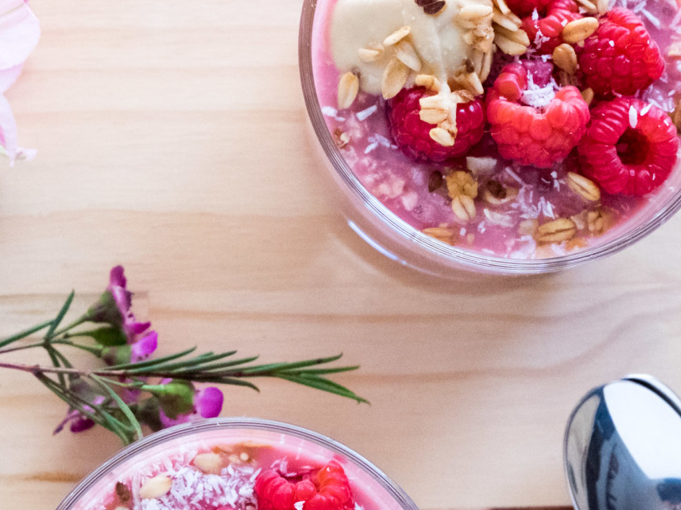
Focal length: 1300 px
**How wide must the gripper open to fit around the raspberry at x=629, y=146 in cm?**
2.0

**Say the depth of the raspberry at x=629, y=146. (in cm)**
26.3

